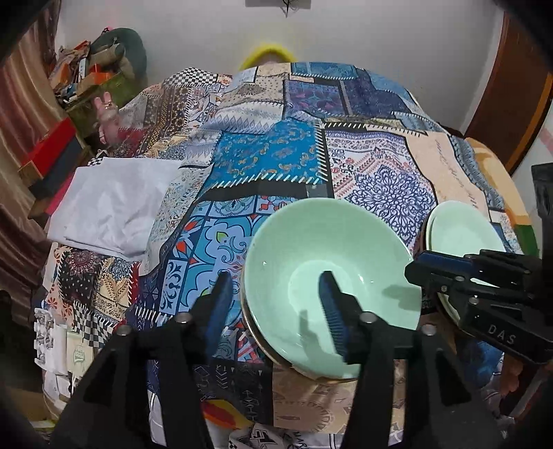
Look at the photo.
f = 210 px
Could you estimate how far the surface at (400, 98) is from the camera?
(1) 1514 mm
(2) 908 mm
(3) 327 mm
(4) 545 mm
4
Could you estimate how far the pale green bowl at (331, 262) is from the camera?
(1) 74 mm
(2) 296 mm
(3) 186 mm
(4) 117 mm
3
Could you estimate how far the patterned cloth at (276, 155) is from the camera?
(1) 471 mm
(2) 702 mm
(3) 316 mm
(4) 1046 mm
3
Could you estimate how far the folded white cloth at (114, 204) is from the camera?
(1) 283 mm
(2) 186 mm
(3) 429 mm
3
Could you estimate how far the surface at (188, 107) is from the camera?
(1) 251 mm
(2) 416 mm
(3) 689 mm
3
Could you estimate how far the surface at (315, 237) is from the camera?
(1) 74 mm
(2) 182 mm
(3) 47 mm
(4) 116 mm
2
